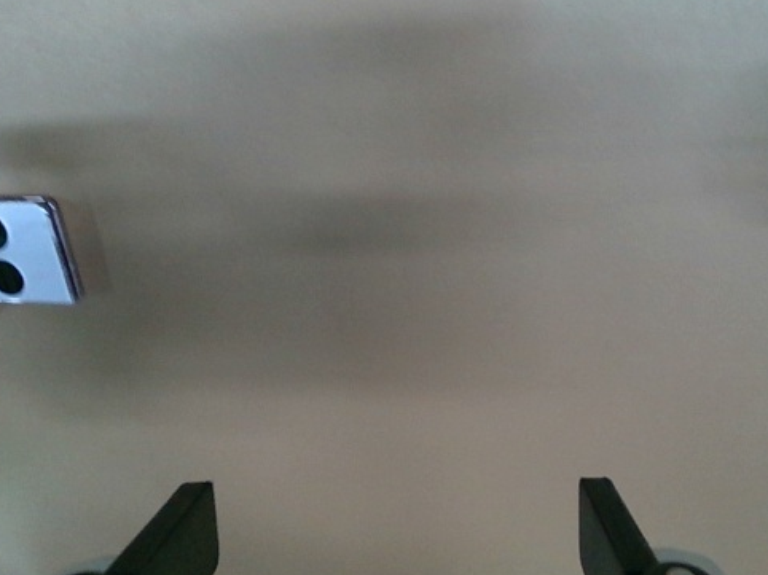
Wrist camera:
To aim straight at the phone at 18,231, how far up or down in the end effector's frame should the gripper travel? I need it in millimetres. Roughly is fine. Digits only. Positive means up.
50

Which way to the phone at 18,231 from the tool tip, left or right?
left

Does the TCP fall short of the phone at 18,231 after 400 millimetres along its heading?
No

